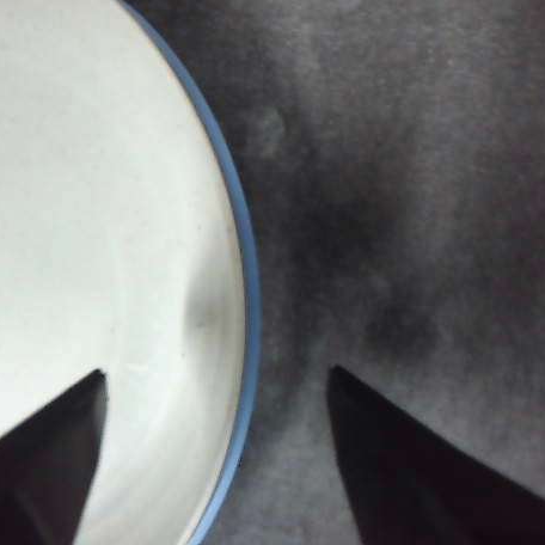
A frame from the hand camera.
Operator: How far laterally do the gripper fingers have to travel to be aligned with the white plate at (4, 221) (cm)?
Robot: 7 centimeters left, roughly.
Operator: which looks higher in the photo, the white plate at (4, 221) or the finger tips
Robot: The white plate at (4, 221) is higher in the photo.
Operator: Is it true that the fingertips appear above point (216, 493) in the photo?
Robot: Yes.
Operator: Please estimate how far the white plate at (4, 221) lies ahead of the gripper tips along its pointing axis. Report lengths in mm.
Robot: Around 56 millimeters to go.
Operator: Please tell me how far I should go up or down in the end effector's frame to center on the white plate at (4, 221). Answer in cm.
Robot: Go 2 centimeters up.
